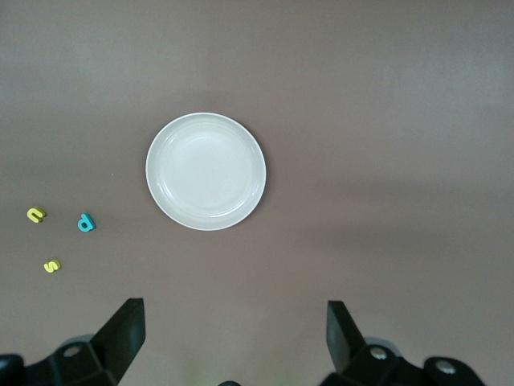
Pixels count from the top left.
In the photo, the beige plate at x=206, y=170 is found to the left of the gripper.
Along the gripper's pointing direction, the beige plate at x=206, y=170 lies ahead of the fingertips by 382 mm.
